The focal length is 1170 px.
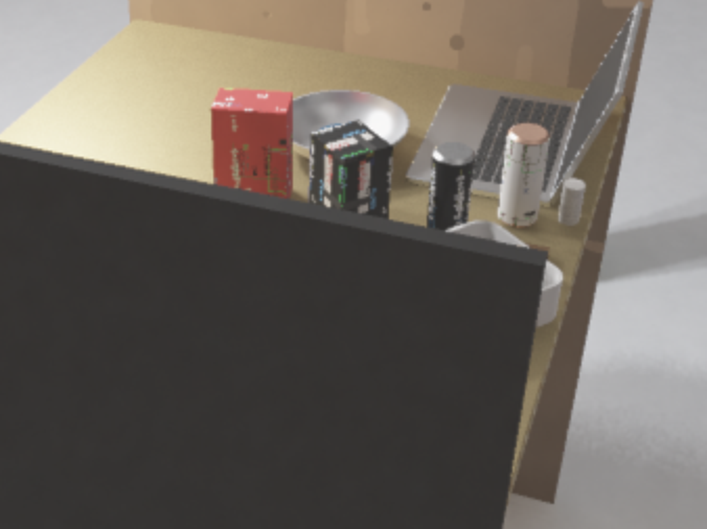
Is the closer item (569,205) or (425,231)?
(425,231)

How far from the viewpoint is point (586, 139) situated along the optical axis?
1568mm

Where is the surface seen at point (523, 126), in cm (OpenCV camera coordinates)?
(22.1, -18.0, 154.6)

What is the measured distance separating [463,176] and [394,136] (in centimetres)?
28.1

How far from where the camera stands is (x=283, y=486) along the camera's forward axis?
109.4 centimetres

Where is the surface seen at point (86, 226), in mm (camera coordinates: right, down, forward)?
(-230, -33, 991)

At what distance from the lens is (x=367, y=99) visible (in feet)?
5.892

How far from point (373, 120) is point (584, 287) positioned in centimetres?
58.6

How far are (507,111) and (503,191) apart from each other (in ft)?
0.968

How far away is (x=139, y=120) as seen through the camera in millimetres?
1805

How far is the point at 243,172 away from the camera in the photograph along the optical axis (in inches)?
61.89

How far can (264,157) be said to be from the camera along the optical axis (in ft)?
5.104

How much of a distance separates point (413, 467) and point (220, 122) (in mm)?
662

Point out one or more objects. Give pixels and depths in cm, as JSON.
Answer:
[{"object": "box", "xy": [254, 141], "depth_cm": 154.2}, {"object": "laptop", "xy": [503, 109], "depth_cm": 184.0}, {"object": "can", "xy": [523, 174], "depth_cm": 154.2}]

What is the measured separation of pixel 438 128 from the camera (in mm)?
1787

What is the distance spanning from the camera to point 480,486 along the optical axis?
1013 millimetres
